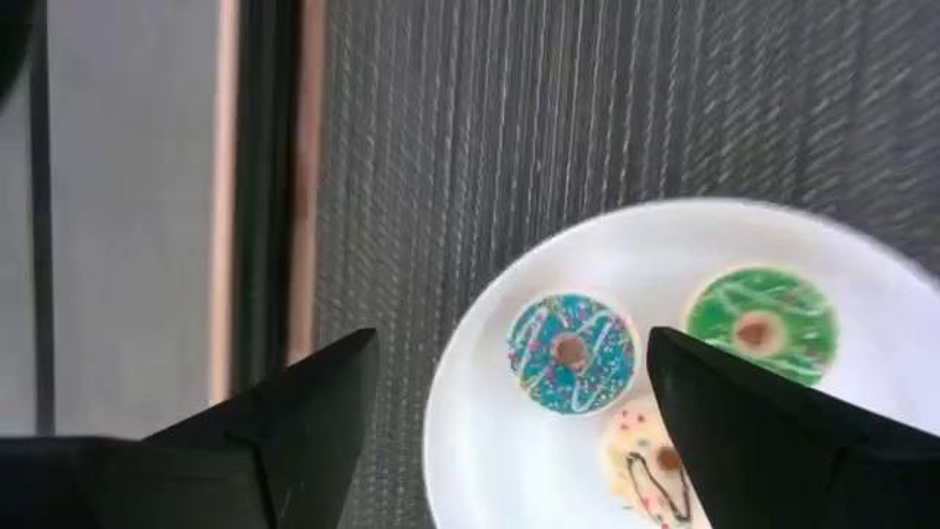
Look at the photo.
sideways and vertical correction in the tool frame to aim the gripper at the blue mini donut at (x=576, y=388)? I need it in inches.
1.0 inches to the right and 1.6 inches down
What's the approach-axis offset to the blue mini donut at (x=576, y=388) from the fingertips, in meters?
around 0.046 meters
